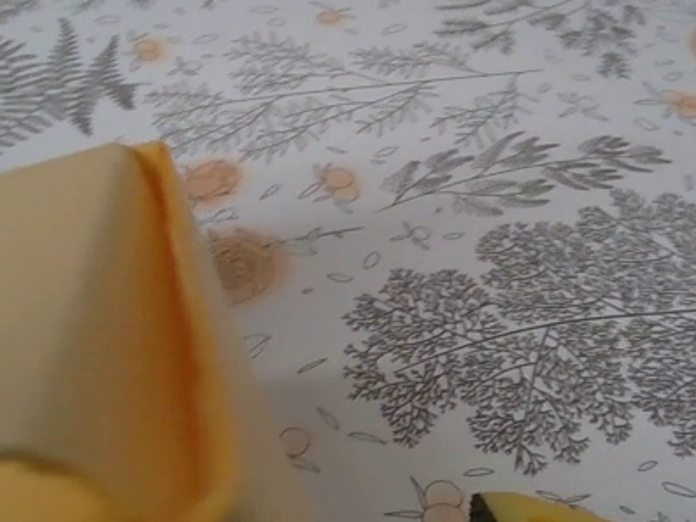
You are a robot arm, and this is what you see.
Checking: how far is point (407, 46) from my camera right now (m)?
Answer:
0.291m
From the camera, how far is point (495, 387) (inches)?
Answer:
7.6in
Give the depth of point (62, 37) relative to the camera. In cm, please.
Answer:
28.8cm
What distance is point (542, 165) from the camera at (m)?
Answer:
0.249m
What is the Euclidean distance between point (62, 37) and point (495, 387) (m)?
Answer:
0.228m
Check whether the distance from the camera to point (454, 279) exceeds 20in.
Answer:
Nope
